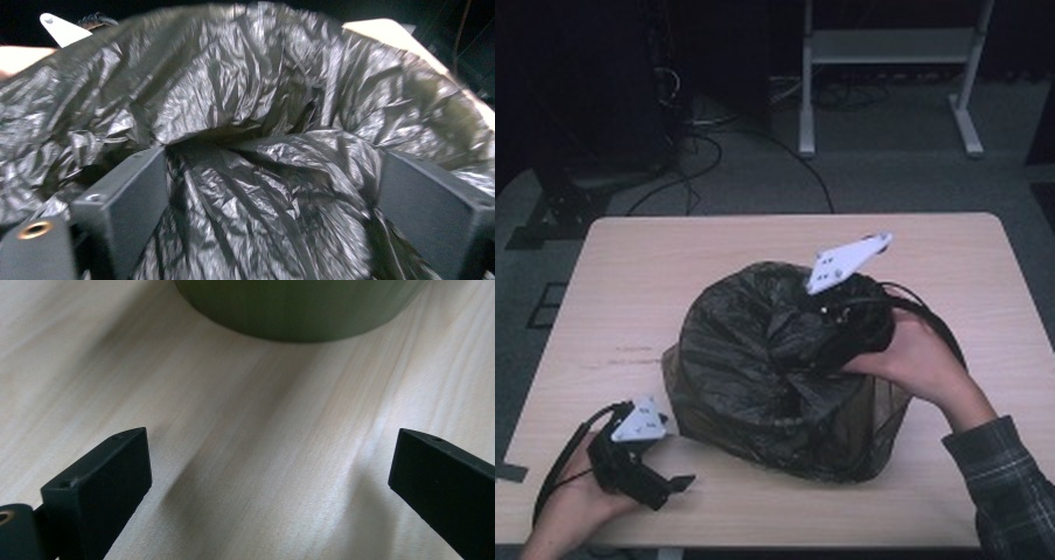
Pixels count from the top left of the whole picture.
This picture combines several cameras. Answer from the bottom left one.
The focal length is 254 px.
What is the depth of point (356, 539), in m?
0.097
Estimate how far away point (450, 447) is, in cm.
7.0
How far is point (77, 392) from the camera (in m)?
0.126
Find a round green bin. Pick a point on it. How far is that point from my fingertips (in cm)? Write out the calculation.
Where the fingertips would meet: at (269, 436), depth ≈ 11.4 cm
Round green bin: at (298, 309), depth ≈ 10.9 cm
Ahead = object depth − fingertip depth = 10.9 − 11.4 = -0.5 cm
Right of the fingertips ≈ 1.2 cm
Down from the fingertips ≈ -5.5 cm
Distance = √(ahead² + right² + down²) = √((-0.5)² + 1.2² + (-5.5)²) = 5.7 cm
